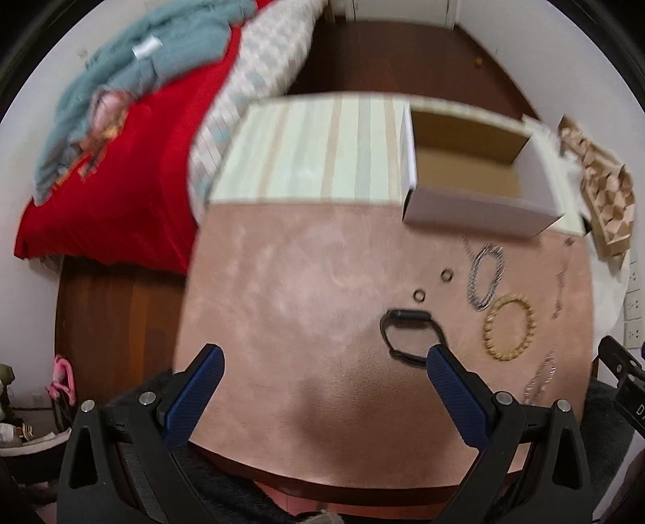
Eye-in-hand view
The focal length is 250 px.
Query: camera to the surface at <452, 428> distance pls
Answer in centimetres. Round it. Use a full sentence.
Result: The depth of the surface at <452, 428> is 20 cm.
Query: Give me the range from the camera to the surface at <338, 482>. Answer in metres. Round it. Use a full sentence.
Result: The camera is separated from the surface at <338, 482> by 0.20 m.
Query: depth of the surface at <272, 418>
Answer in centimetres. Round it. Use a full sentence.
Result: The surface at <272, 418> sits 23 cm from the camera.
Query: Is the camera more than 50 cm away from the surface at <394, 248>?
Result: No.
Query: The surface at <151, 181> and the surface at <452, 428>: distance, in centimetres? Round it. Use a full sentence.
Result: Between the surface at <151, 181> and the surface at <452, 428>, the distance is 51 cm.
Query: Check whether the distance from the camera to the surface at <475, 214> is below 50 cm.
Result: Yes.
